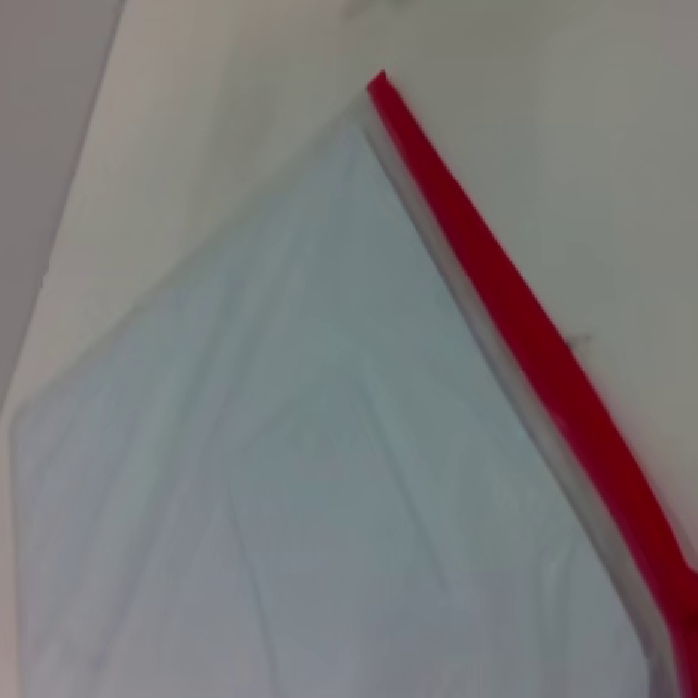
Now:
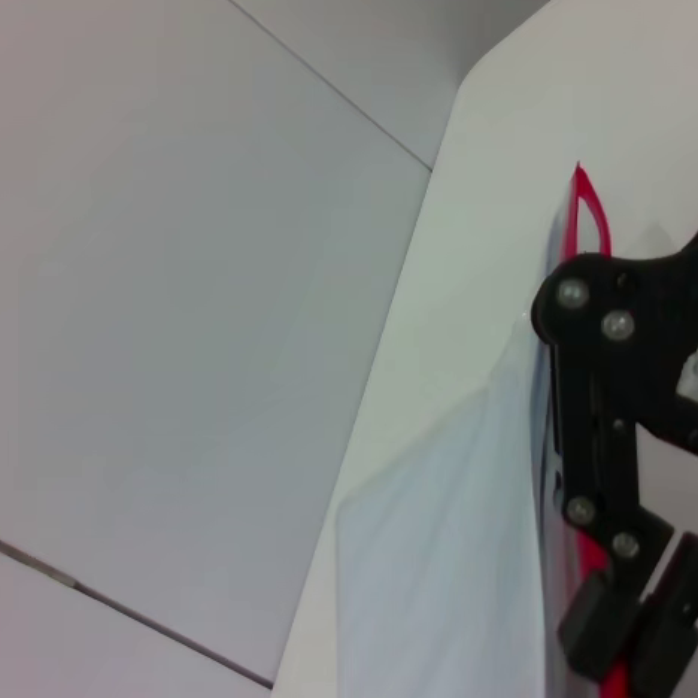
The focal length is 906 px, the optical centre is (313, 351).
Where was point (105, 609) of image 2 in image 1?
out of view
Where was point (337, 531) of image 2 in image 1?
[13, 416]
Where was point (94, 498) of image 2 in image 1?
out of view
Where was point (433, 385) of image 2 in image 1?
[122, 248]
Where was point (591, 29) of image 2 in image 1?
out of view
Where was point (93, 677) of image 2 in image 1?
out of view
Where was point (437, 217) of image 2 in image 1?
[130, 46]
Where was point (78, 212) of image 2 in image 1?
out of view
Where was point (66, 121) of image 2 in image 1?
out of view
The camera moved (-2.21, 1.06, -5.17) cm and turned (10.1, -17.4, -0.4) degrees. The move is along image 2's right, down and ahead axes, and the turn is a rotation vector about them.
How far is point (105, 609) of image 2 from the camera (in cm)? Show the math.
In image 1: out of view, so can't triangulate
Depth by eye ≈ 43.8 cm
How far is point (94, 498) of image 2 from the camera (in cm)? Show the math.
In image 1: out of view, so can't triangulate
Depth by eye ≈ 45.1 cm
